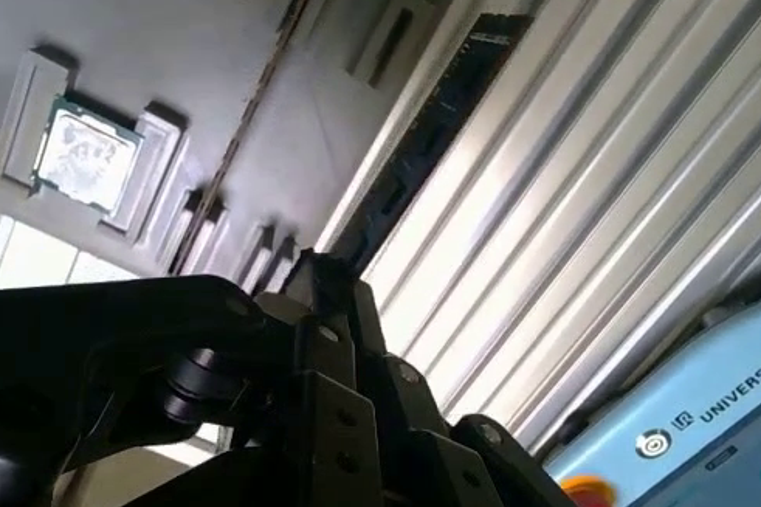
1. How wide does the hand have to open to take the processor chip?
3.6 centimeters
